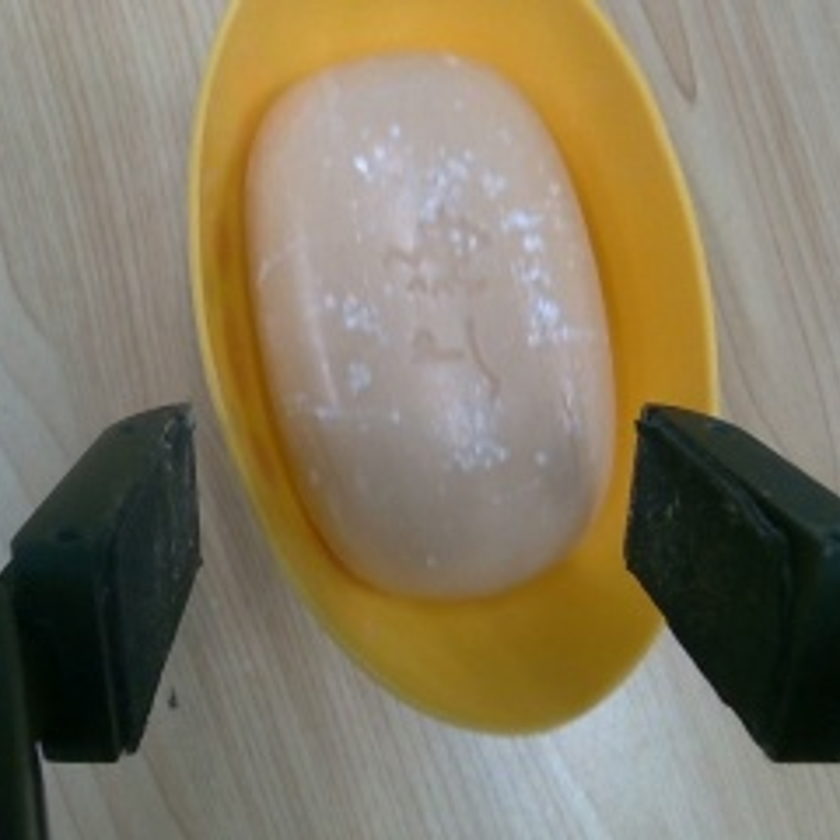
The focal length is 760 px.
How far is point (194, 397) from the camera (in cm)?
16.4
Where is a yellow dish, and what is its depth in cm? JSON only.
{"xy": [509, 659], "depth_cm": 11.9}
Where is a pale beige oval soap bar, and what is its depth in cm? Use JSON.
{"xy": [421, 260], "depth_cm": 11.7}
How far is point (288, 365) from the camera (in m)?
0.113
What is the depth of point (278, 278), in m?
0.112
